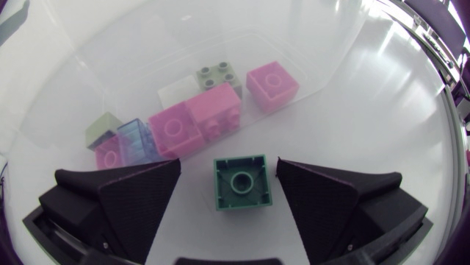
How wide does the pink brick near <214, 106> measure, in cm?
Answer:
about 3.3 cm
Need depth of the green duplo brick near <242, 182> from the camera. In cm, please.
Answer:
about 9.3 cm
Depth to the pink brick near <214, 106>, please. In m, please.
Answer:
about 0.108 m
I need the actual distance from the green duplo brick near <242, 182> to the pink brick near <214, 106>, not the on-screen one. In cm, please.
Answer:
about 5.1 cm
